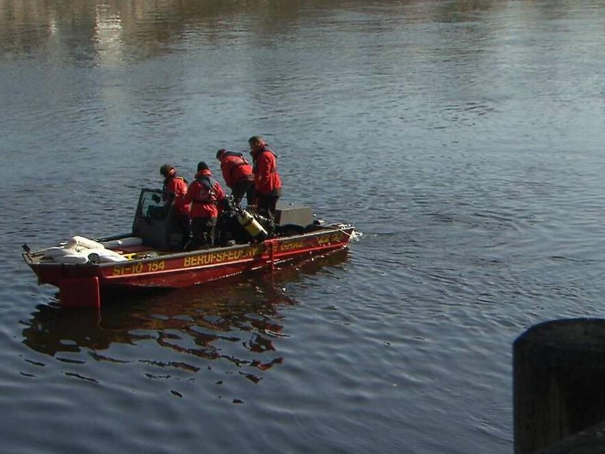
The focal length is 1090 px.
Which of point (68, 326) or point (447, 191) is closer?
point (68, 326)

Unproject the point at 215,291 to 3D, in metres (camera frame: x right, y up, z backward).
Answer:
(-1.23, -0.91, -15.36)

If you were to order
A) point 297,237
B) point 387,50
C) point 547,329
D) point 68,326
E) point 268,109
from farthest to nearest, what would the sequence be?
point 387,50 → point 268,109 → point 297,237 → point 68,326 → point 547,329

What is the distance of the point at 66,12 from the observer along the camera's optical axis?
60.8 m

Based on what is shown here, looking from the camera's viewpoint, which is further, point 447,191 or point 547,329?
point 447,191

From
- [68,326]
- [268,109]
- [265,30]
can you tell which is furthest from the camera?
[265,30]

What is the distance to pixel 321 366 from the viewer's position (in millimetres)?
12346

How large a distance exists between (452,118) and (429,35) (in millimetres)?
18625

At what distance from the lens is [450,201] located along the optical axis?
20724mm

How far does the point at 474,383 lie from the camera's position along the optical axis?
1178 centimetres

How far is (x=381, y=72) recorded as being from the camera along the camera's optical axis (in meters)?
37.4

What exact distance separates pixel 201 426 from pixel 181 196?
5.35m

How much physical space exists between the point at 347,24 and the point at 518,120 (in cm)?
2419

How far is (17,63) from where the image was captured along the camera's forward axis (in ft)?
136

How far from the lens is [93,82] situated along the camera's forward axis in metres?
36.8

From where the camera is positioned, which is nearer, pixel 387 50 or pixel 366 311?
pixel 366 311

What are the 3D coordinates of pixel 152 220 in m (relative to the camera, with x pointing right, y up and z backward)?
(-2.16, 0.09, -15.64)

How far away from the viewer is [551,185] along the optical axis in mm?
22128

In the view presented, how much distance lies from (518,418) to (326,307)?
1170cm

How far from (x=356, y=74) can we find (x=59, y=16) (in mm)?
27586

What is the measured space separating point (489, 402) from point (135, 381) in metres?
3.84

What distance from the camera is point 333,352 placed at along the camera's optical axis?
41.9 feet

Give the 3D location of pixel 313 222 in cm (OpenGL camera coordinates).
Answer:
(17, 6, -1726)
